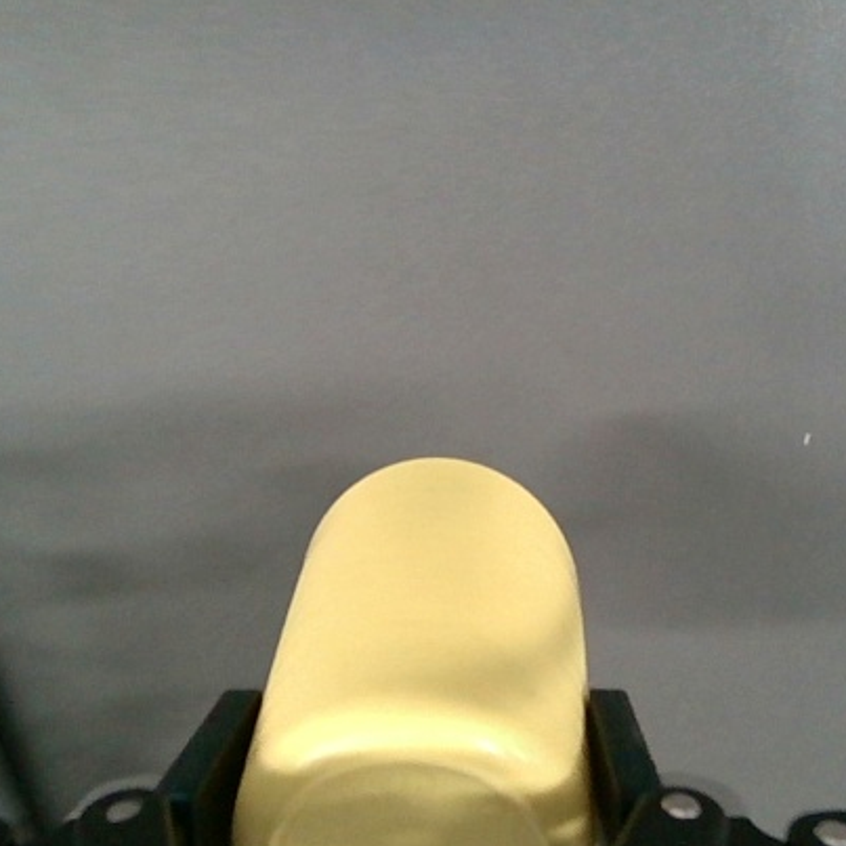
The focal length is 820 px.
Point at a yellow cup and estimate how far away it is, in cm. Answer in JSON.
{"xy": [416, 796], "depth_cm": 11.4}
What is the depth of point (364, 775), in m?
0.11
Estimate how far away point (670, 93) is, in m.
0.25
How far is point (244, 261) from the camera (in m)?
0.28
